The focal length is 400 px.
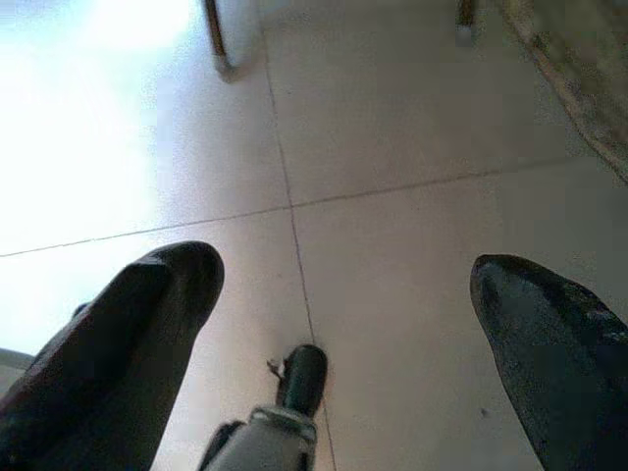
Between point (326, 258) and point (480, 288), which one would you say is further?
point (326, 258)

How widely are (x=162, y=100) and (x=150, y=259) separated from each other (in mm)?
692

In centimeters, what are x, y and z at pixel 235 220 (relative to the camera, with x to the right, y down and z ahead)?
(-12.6, -1.7, 64.1)

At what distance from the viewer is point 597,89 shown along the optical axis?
2.132 feet

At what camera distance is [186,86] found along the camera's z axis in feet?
2.25

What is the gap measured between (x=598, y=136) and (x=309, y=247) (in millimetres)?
503

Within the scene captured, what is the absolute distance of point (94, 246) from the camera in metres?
0.65

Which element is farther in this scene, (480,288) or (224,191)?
(224,191)

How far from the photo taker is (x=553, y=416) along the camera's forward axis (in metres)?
0.07

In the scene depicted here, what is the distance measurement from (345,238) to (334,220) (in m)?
0.04

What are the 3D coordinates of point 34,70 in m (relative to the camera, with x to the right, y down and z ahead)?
(-0.538, -0.309, 0.763)

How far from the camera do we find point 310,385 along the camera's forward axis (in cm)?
57.2

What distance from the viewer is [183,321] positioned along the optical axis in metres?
0.08

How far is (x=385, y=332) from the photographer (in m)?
0.60

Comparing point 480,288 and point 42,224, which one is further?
point 42,224

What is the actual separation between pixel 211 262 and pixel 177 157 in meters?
0.61

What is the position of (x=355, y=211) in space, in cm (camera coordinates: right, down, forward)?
(6.5, -3.0, 63.0)

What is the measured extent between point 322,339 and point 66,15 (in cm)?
79.7

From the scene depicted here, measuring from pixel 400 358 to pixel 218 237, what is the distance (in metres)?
0.34

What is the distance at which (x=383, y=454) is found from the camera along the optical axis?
586mm

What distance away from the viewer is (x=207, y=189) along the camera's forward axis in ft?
2.13
